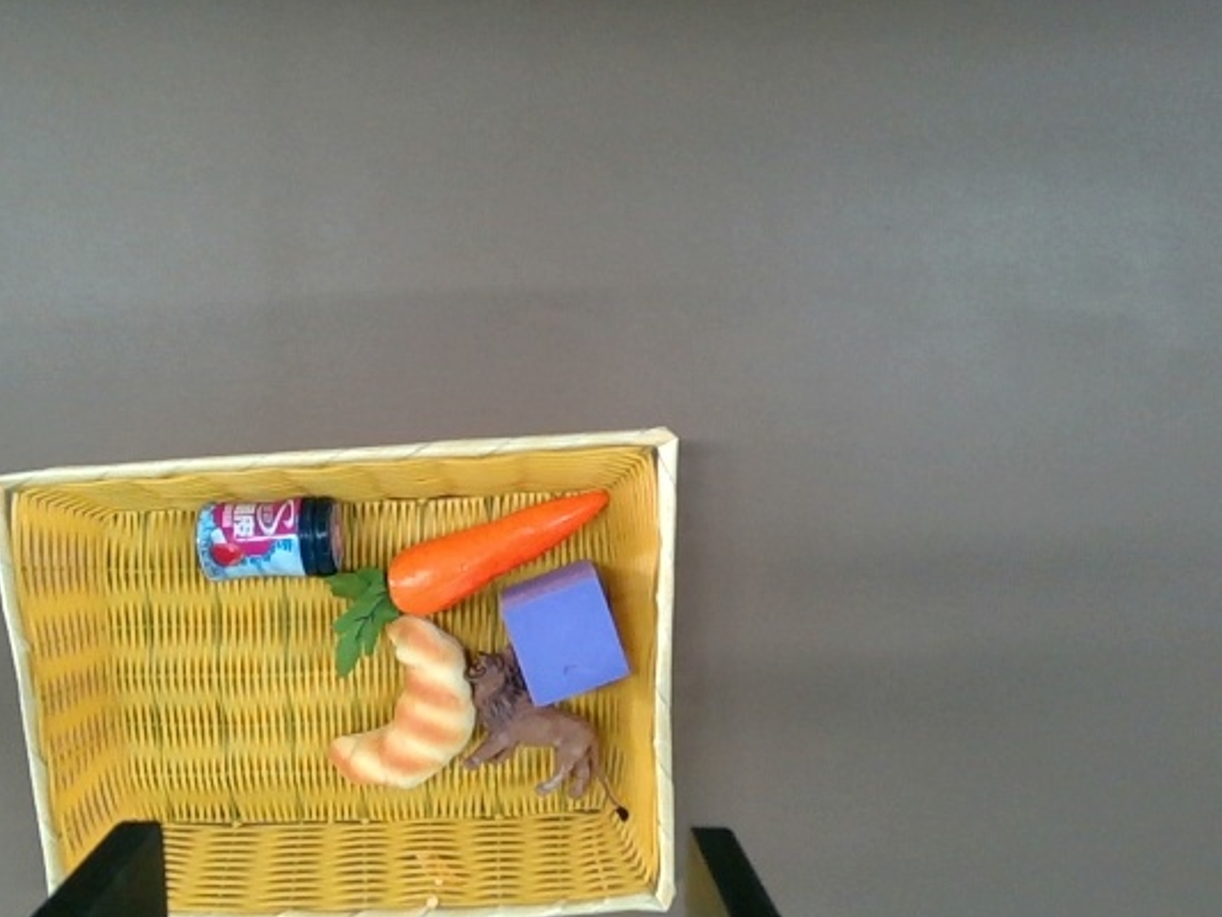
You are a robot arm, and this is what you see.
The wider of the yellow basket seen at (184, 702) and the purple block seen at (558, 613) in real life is the yellow basket.
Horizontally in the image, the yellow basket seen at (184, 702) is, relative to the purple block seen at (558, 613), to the left.
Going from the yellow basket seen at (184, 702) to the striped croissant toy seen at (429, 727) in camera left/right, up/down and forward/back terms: 16.5 centimetres right, 0.8 centimetres down and 3.7 centimetres back.
